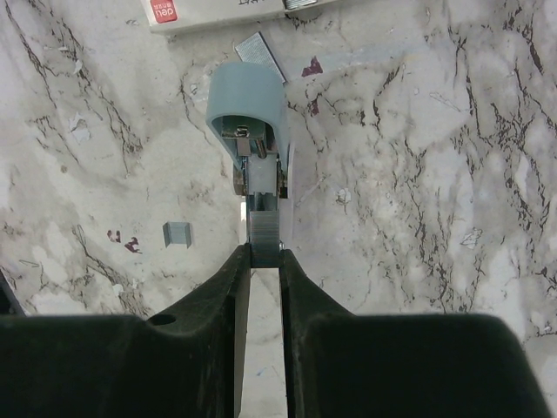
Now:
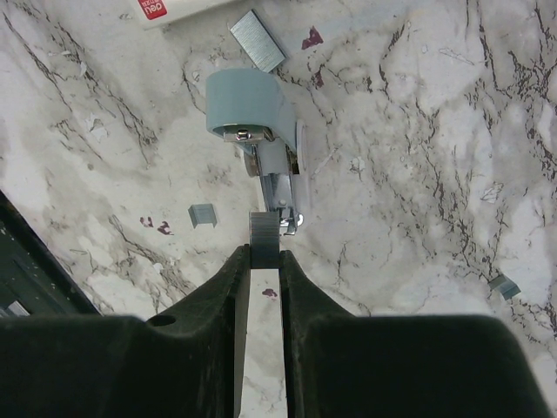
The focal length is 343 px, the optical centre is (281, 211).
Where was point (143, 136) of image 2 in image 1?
[127, 143]
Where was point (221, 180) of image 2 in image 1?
[202, 198]
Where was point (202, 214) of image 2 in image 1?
[176, 233]
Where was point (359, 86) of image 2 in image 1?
[353, 118]
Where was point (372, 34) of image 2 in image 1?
[370, 71]
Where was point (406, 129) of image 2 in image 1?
[394, 165]
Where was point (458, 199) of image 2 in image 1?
[439, 242]
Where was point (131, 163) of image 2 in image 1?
[110, 170]
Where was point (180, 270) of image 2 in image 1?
[142, 294]
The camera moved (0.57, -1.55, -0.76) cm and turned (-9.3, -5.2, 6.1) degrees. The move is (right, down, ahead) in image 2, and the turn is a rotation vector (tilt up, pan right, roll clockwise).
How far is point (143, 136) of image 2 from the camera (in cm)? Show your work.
Same point in image 1: (127, 143)
Lens distortion: small
With the camera's turn undone = (127, 143) rotated by (9.3, 5.2, -6.1) degrees = (148, 102)
Parallax in y = 102 - 136 = -34 px
Pixels from centre = 102 - 211 = -109 px
Depth = (focal length · move down - pixels from centre · move ahead) / parallax = (343 · (-1.55) - (-109) · (-0.76)) / (-34) = (-531.65 - 82.84) / (-34) = -614.49 / (-34) = 18.1 cm
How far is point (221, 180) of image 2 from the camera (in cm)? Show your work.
Same point in image 1: (202, 198)
Lens distortion: small
With the camera's turn undone = (202, 198) rotated by (9.3, 5.2, -6.1) degrees = (229, 149)
Parallax in y = 149 - 180 = -31 px
Pixels from centre = 149 - 211 = -62 px
Depth = (focal length · move down - pixels from centre · move ahead) / parallax = (343 · (-1.55) - (-62) · (-0.76)) / (-31) = (-531.65 - 47.12) / (-31) = -578.77 / (-31) = 18.7 cm
